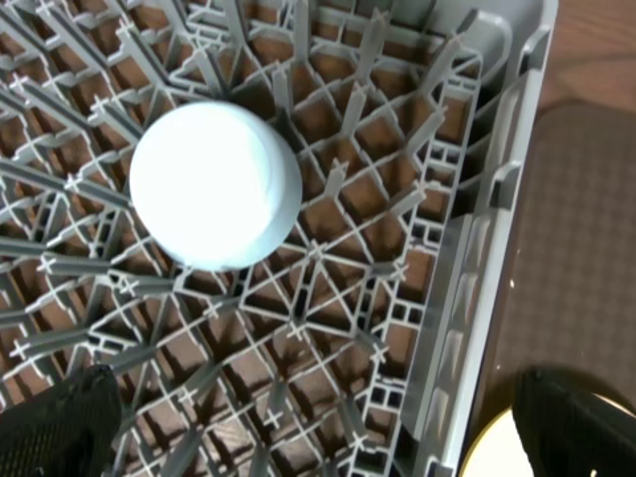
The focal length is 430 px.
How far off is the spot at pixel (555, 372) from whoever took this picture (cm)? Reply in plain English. The depth of the spot at pixel (555, 372) is 35.6 cm.
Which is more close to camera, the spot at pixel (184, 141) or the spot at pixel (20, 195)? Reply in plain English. Between the spot at pixel (184, 141) and the spot at pixel (20, 195), the one that comes first in depth is the spot at pixel (184, 141).
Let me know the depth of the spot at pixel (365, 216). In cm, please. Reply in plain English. The distance between the lens and the spot at pixel (365, 216) is 36.0 cm.
